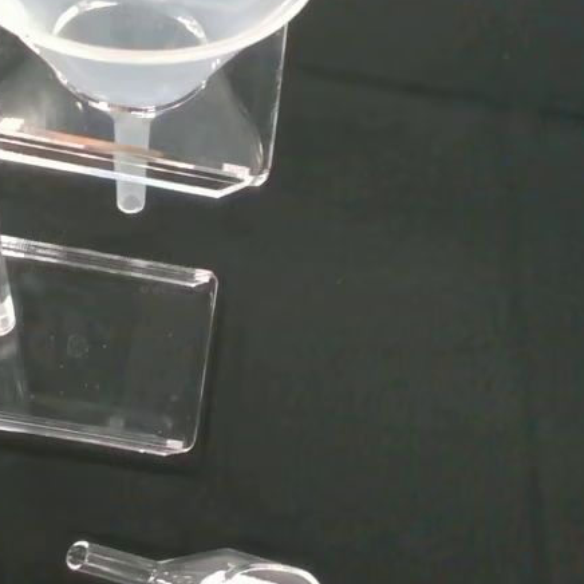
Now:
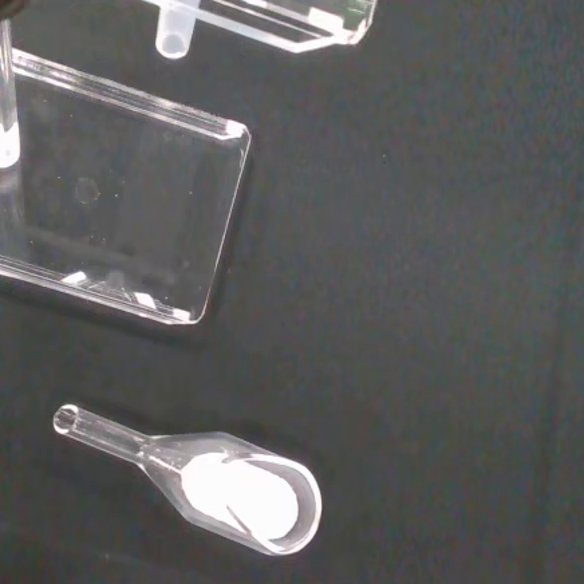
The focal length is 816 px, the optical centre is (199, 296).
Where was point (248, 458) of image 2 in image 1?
[251, 569]
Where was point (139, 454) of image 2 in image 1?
[150, 580]
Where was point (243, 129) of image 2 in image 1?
[209, 274]
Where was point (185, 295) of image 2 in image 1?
[176, 426]
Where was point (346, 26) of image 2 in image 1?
[250, 172]
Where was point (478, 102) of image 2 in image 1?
[414, 226]
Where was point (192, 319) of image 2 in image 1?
[185, 447]
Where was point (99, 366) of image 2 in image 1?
[104, 502]
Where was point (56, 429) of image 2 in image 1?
[70, 566]
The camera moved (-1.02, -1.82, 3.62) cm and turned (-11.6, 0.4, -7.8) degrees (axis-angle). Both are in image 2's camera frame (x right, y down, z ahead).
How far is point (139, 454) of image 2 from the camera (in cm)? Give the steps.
Same point in image 1: (150, 580)
Lens distortion: small
Without the rotation = (150, 580) rotated by (11.6, -0.4, 7.8) degrees = (121, 396)
Parallax in y = 396 - 454 = -58 px
Pixels from centre = 396 - 296 = 100 px
Depth = (focal length * move down - pixels from centre * move ahead) / parallax = (816 * (-1.82) - 100 * 3.62) / (-58) = (-1485.12 - 362) / (-58) = -1847.12 / (-58) = 31.8 cm
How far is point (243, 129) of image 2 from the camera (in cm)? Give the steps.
Same point in image 1: (209, 274)
Lens distortion: small
Without the rotation = (209, 274) rotated by (11.6, -0.4, 7.8) degrees = (218, 107)
Parallax in x = 218 - 243 = -25 px
Pixels from centre = 218 - 199 = 19 px
Depth = (focal length * move right - pixels from centre * move ahead) / parallax = (816 * (-1.02) - 19 * 3.62) / (-25) = (-832.32 - 68.78) / (-25) = -901.1 / (-25) = 36.0 cm
